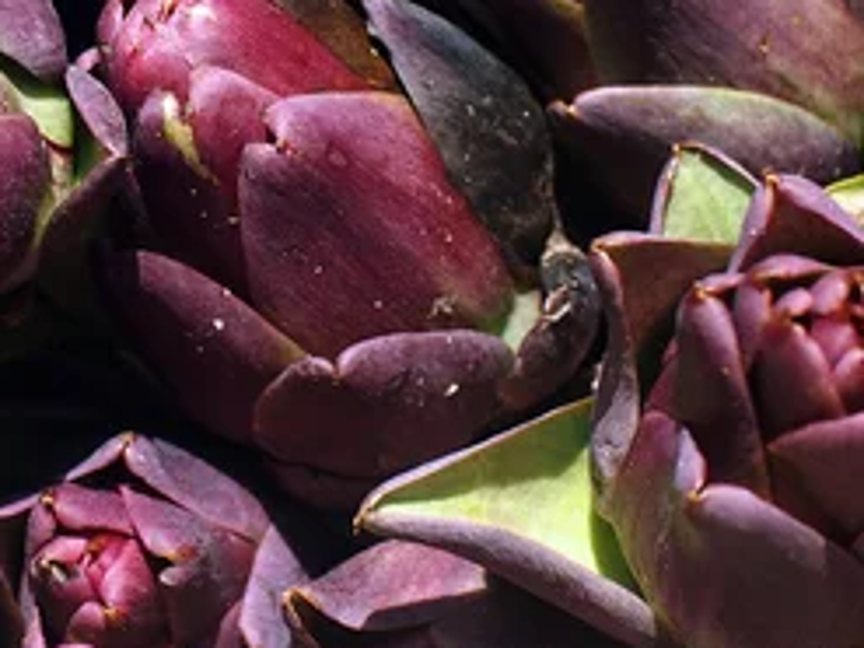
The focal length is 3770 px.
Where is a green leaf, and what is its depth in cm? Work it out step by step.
Location: (519, 513)
Edge pixels: (414, 471), (648, 611)
Size in pixels = √((648 − 414)² + (611 − 471)²) = 273 px
Actual size ≈ 3.7 cm
Depth = focal length × actual size ÷ size in pixels = 3770 × 3.7 ÷ 273 = 51.1 cm
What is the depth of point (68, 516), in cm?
51.9
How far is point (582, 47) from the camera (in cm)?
54.4
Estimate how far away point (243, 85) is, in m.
0.510
